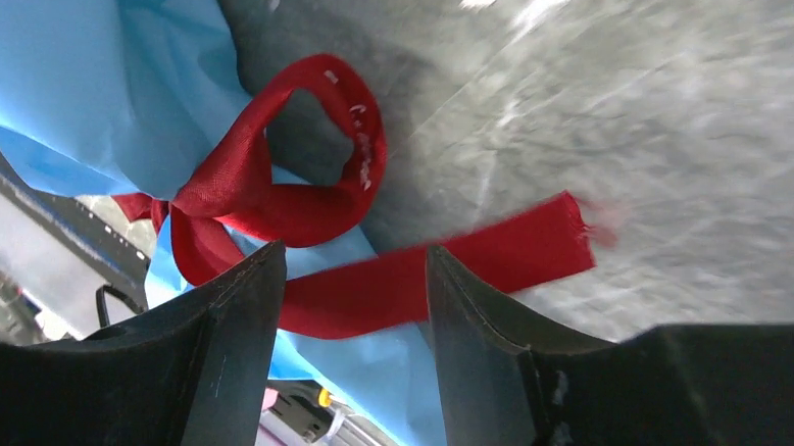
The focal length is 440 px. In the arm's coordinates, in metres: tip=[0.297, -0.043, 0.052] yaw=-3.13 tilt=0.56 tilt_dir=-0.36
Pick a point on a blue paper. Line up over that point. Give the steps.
Blue paper: pixel (83, 52)
Spot straight below the gripper: (408, 187)
Error right in the image ≈ -0.067 m
Error up in the image ≈ 0.066 m
Image right, in the arm's axes = (cos(yaw), sin(yaw)) = (cos(-3.13), sin(-3.13)) = (-1.000, -0.012)
Image up, in the arm's axes = (-sin(yaw), cos(yaw)) = (0.012, -1.000)
Move = error right * image right + error up * image up = -0.067 * (-1.000, -0.012) + 0.066 * (0.012, -1.000) = (0.068, -0.065) m
New position = tip + move = (0.297, -0.043) + (0.068, -0.065) = (0.365, -0.108) m
Distance to move = sqrt(0.068^2 + (-0.065)^2) = 0.094 m
Lined up already (within 0.02 m)? 0.094 >= 0.02, so no
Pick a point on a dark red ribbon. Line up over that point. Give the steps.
Dark red ribbon: pixel (359, 298)
Spot straight below the gripper: (408, 187)
Error right in the image ≈ 0.001 m
Error up in the image ≈ -0.024 m
Image right, in the arm's axes = (cos(yaw), sin(yaw)) = (cos(-3.13), sin(-3.13)) = (-1.000, -0.012)
Image up, in the arm's axes = (-sin(yaw), cos(yaw)) = (0.012, -1.000)
Move = error right * image right + error up * image up = 0.001 * (-1.000, -0.012) + (-0.024) * (0.012, -1.000) = (-0.001, 0.024) m
New position = tip + move = (0.297, -0.043) + (-0.001, 0.024) = (0.296, -0.019) m
Distance to move = sqrt((-0.001)^2 + 0.024^2) = 0.024 m
Lined up already (within 0.02 m)? 0.024 >= 0.02, so no
